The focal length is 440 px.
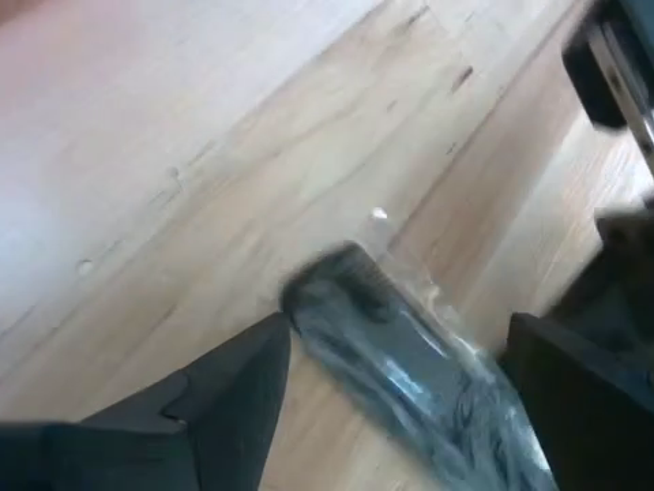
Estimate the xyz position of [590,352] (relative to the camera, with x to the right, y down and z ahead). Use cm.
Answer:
(4.8, 2.0, 7.6)

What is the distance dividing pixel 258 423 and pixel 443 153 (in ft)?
0.352

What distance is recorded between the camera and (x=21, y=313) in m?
0.094

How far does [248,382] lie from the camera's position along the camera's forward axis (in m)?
0.075

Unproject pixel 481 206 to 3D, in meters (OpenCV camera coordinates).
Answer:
(0.056, -0.014, 0.154)

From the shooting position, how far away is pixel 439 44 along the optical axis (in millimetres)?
155

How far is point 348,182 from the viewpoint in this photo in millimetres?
131

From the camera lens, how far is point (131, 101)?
108 millimetres

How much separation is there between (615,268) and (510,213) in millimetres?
46

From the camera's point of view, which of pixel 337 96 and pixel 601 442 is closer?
pixel 601 442

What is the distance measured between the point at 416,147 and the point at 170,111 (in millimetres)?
75

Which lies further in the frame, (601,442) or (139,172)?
(139,172)

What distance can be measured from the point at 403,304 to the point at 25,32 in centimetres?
11.4

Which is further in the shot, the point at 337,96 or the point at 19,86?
the point at 337,96

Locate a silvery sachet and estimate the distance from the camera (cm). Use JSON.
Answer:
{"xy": [393, 347], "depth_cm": 12.9}

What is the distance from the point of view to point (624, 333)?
0.113m

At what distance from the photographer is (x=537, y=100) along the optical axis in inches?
6.91

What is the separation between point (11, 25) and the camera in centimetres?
10.0
